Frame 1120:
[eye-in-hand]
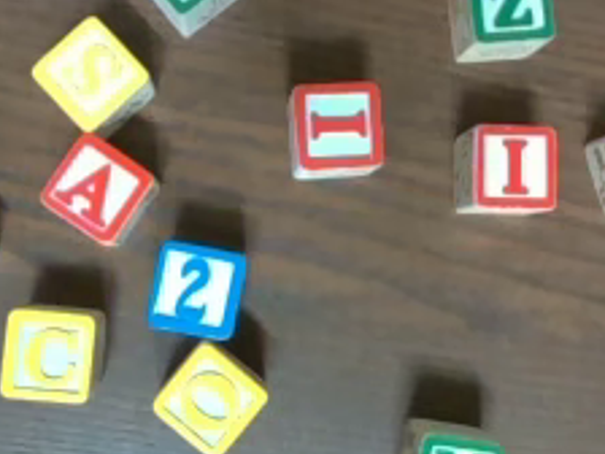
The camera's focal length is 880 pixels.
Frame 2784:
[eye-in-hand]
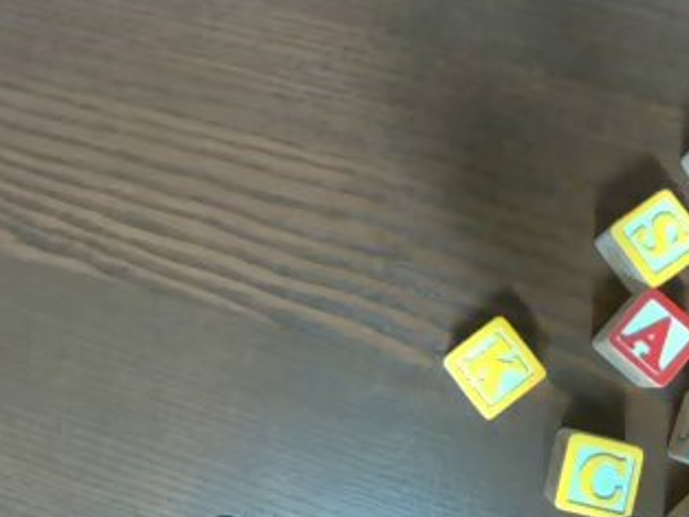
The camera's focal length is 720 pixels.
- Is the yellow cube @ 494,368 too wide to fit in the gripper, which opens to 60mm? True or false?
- false
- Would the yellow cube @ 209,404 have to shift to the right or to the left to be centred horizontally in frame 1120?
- right
